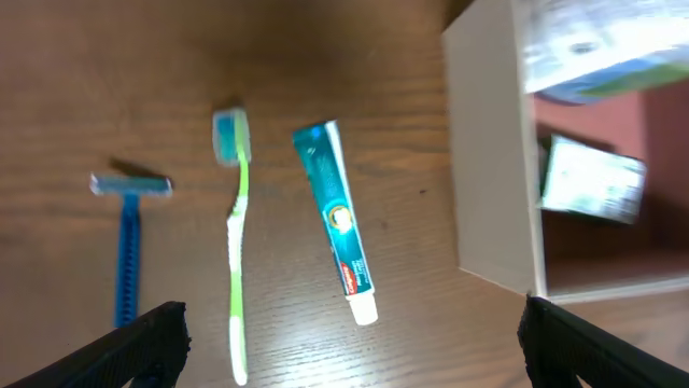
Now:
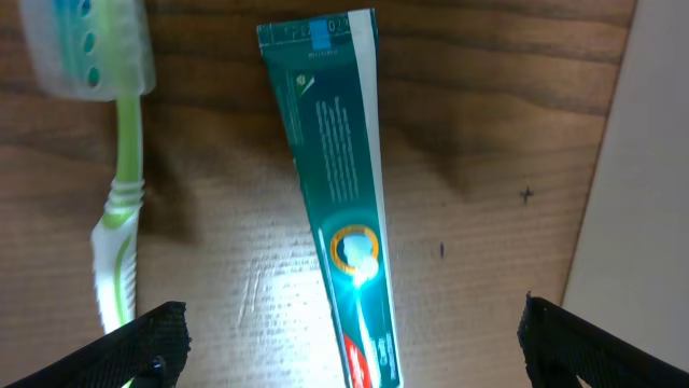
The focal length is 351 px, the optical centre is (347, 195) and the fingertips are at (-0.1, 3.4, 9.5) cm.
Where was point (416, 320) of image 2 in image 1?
[378, 265]
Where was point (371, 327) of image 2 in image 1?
[352, 255]
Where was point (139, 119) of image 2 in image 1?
[247, 170]
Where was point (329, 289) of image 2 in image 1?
[330, 238]
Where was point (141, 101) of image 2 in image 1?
[248, 164]
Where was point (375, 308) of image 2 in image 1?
[352, 245]
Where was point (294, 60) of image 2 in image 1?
[306, 144]
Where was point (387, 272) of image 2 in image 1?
[355, 227]
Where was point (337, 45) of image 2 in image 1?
[322, 136]
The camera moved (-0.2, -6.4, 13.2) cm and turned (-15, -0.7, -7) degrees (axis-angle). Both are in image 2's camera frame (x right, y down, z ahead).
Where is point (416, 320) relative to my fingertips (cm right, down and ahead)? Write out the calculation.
Same point in image 1: (378, 265)
Lens distortion: small
With the camera's turn undone = (378, 265) rotated by (15, 0.7, 7) degrees = (379, 176)
Disparity in y = 176 - 320 = -144 px
Pixels from centre = 176 - 195 = -19 px
Depth = (focal length * move down - pixels from centre * move ahead) / disparity = (351 * (-6.4) - (-19) * 13.2) / (-144) = (-2246.4 - (-250.8)) / (-144) = -1995.6 / (-144) = 13.9 cm
Right of the camera = (x - centre x) * depth / focal length = (416 - 347) * 13.9 / 351 = 2.7 cm
Down from the camera = (y - centre y) * depth / focal length = (320 - 195) * 13.9 / 351 = 5.0 cm
From the fingertips = (right, down, depth) - fingertips = (2.7, 5.0, 13.9) - (-0.1, 3.4, 9.5) = (2.8, 1.6, 4.4) cm
If I closed now, would that point be between the fingertips? no
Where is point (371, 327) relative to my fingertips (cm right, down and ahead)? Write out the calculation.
Same point in image 1: (352, 255)
Lens distortion: small
With the camera's turn undone = (352, 255) rotated by (15, 0.7, 7) degrees = (355, 163)
Disparity in y = 163 - 327 = -164 px
Pixels from centre = 163 - 195 = -32 px
Depth = (focal length * move down - pixels from centre * move ahead) / disparity = (351 * (-6.4) - (-32) * 13.2) / (-164) = (-2246.4 - (-422.4)) / (-164) = -1824 / (-164) = 11.1 cm
Right of the camera = (x - centre x) * depth / focal length = (371 - 347) * 11.1 / 351 = 0.8 cm
Down from the camera = (y - centre y) * depth / focal length = (327 - 195) * 11.1 / 351 = 4.2 cm
From the fingertips = (right, down, depth) - fingertips = (0.8, 4.2, 11.1) - (-0.1, 3.4, 9.5) = (0.9, 0.8, 1.6) cm
If I closed now, would that point be between the fingertips? maybe
